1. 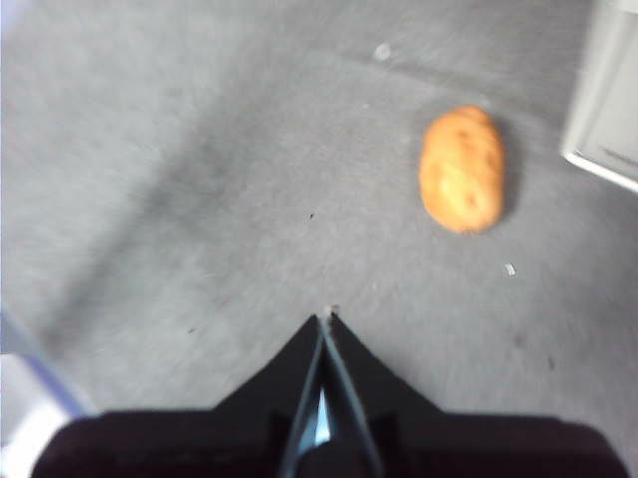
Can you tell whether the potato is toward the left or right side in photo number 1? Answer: right
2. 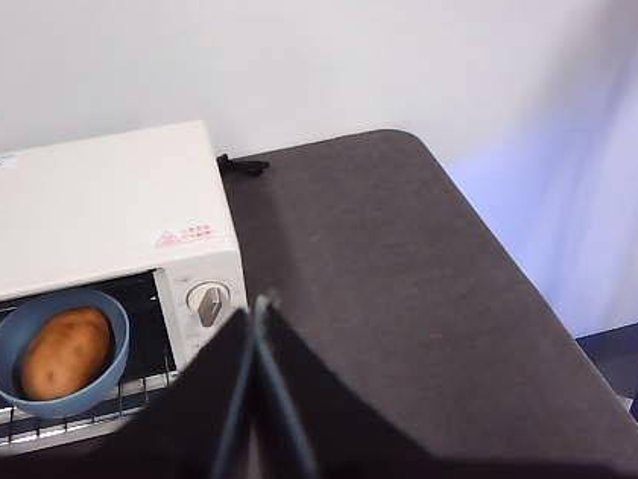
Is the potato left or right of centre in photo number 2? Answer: left
